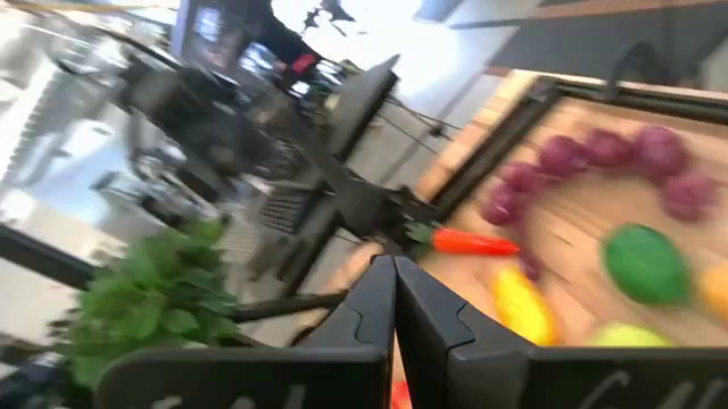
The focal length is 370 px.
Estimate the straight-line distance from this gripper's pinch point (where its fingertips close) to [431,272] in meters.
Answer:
0.550

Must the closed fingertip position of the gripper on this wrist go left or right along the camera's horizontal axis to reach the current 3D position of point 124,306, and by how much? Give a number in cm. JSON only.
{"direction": "left", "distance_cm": 26.8}

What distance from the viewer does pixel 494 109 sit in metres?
0.771

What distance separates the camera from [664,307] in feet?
1.173

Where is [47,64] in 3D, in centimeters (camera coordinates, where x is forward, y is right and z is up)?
(354.3, -305.6, 139.9)

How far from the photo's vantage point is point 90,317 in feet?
1.314

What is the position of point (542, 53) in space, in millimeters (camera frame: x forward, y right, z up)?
(2388, 1170, 1007)

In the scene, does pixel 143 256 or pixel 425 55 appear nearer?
pixel 143 256

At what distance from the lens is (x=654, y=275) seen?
13.16 inches

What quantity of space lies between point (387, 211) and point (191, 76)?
1.245 feet

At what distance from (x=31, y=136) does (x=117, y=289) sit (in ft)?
14.444

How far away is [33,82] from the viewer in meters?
3.527

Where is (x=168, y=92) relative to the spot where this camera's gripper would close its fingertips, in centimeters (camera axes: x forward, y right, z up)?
(24.5, -19.8, 13.0)

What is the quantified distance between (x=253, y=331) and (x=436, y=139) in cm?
113.7

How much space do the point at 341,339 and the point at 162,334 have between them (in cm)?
43.6

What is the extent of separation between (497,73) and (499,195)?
245.8 cm

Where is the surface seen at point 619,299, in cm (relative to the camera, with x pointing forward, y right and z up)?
(39.2, 27.5, -9.8)

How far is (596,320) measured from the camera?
1.303ft

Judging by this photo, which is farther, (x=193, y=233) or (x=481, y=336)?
(x=193, y=233)

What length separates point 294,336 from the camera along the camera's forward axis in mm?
671

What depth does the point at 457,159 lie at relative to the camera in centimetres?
77.5

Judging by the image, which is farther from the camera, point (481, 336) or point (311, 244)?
point (311, 244)

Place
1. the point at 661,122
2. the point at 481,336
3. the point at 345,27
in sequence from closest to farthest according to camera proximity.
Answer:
the point at 481,336 → the point at 661,122 → the point at 345,27

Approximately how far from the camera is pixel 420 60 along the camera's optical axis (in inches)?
157.80

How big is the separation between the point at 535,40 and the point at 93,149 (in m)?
4.196

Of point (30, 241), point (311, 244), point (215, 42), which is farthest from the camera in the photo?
point (215, 42)

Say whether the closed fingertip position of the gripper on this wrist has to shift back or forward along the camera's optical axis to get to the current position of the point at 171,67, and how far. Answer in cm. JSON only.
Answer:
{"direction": "forward", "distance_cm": 25.5}
